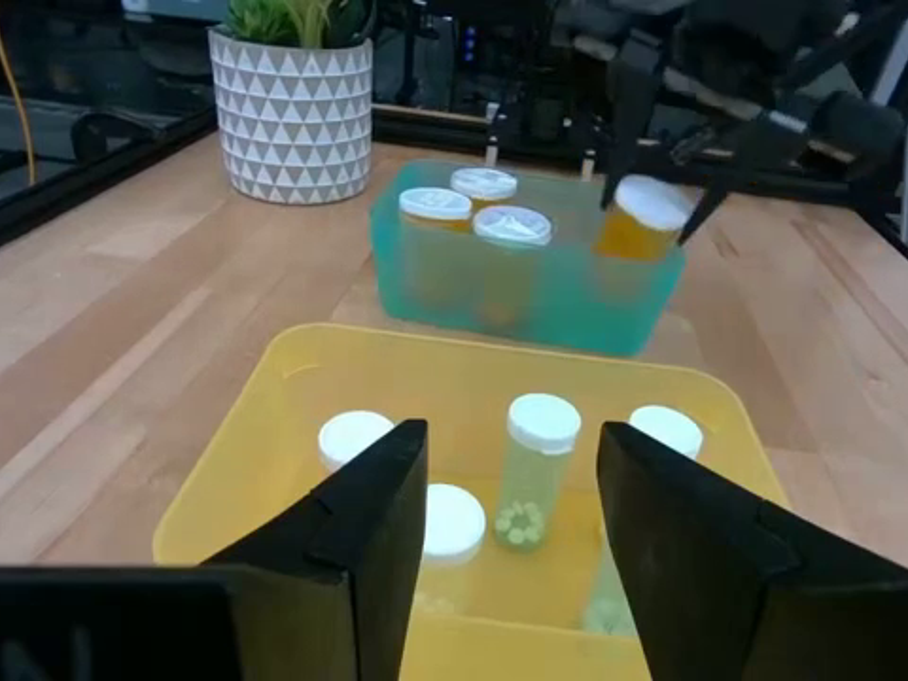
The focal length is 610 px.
### how wide the small bottle located at (543,417) is, in centimeters?
~2.2 cm

### Compare the depth of the yellow bin and the small bottle located at (543,417); which is closer to the camera?
the small bottle

